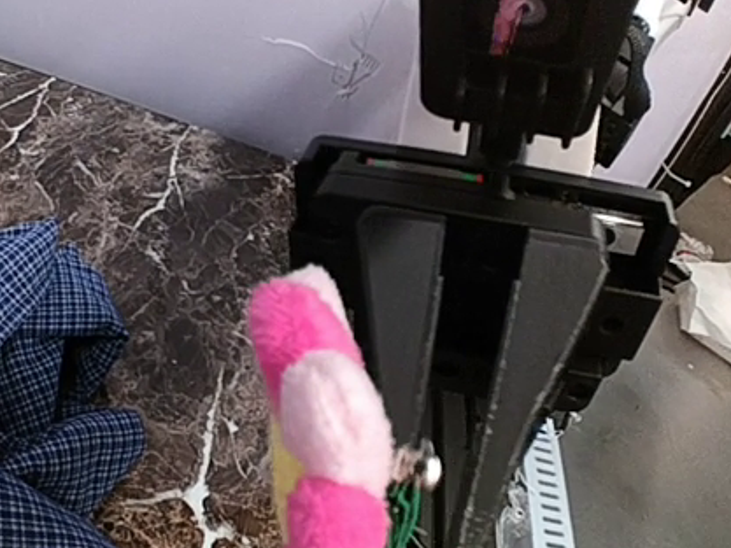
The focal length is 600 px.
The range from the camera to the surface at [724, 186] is 4.444 metres.
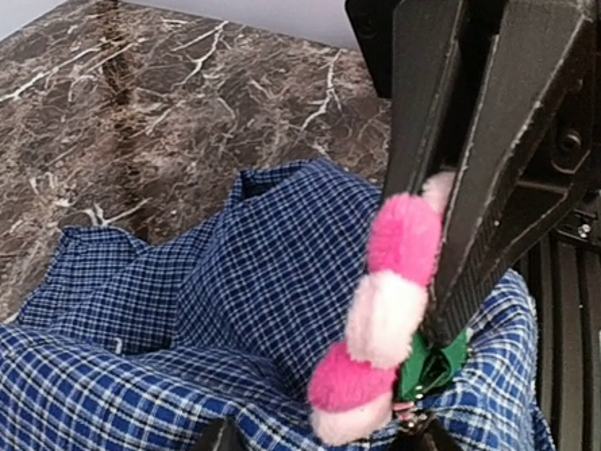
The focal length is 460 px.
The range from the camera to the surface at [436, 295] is 0.084 metres.
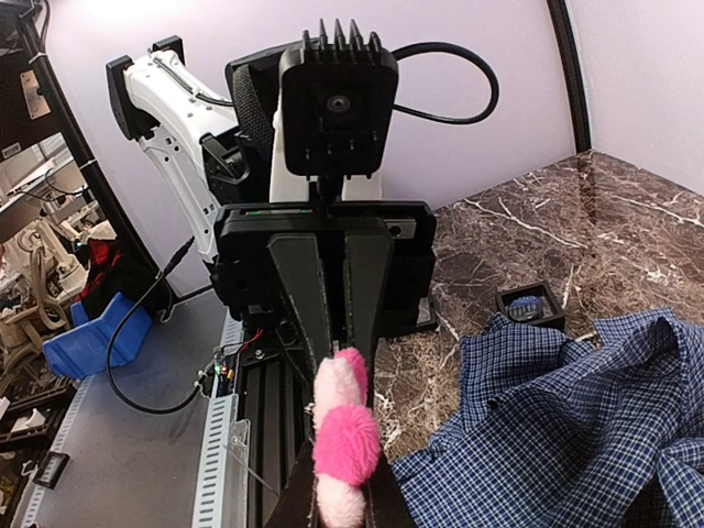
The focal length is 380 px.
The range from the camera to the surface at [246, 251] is 0.154 metres.
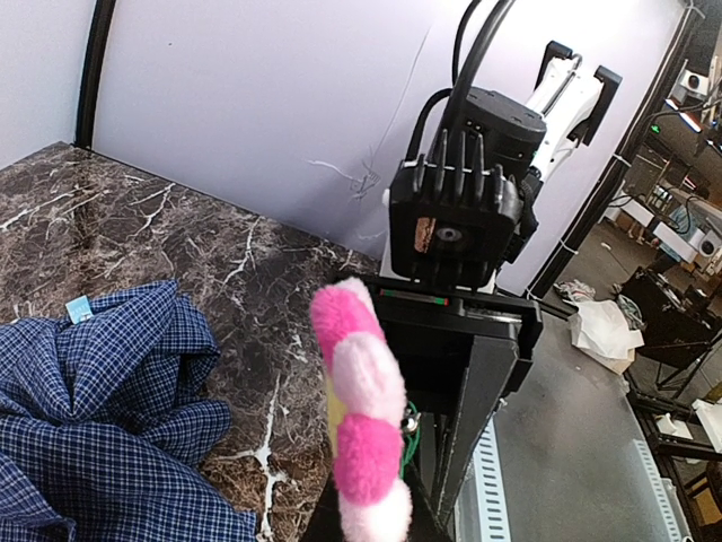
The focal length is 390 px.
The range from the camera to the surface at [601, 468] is 0.439 metres.
